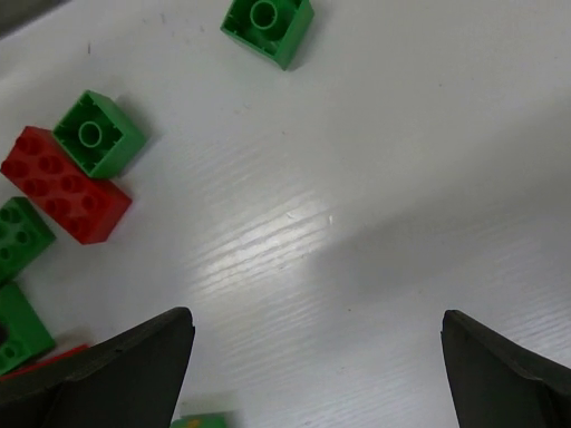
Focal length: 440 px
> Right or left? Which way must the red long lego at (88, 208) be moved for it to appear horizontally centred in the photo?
right
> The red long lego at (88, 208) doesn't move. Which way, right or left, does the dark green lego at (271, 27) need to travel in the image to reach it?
left
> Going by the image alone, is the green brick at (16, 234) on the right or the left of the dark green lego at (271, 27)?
left
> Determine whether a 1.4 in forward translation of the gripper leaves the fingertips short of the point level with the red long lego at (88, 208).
yep
